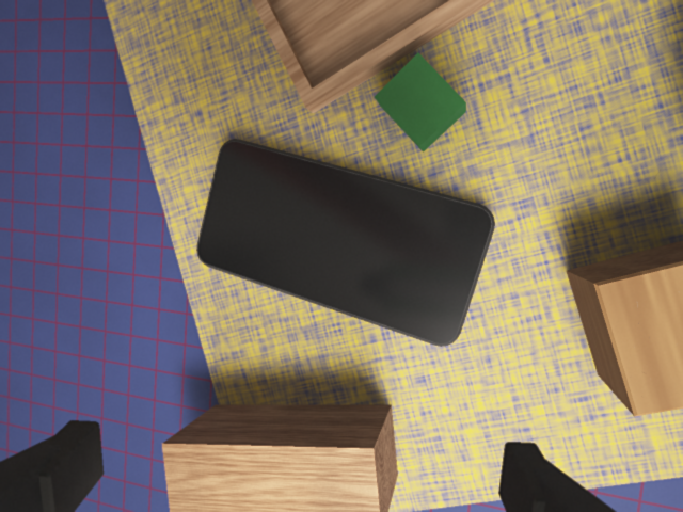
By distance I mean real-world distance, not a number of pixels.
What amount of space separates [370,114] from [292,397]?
16.9 cm

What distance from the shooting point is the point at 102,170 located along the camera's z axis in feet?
0.990

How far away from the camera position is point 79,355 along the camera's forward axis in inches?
12.45

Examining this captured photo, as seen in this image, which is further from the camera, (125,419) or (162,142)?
(125,419)

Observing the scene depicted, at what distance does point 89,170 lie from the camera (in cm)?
30.4

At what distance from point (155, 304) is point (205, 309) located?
3.7cm

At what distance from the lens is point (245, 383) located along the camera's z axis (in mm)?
284

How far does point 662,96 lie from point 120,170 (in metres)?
0.304

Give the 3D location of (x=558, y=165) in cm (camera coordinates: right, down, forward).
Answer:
(10.8, -4.5, 23.2)

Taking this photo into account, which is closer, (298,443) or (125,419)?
(298,443)

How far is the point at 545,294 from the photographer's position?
23.7 cm

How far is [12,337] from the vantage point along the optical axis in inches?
13.01

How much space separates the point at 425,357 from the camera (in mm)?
255

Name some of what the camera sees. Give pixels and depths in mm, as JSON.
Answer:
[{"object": "cube", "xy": [635, 325], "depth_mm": 179}, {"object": "block", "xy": [283, 460], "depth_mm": 222}, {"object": "phone", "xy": [346, 240], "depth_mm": 254}]

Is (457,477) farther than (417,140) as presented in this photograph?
Yes

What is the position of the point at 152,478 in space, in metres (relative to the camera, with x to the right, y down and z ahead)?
(-0.125, 0.147, 0.308)

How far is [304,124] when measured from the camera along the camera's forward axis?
0.264 m

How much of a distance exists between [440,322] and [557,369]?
0.209ft
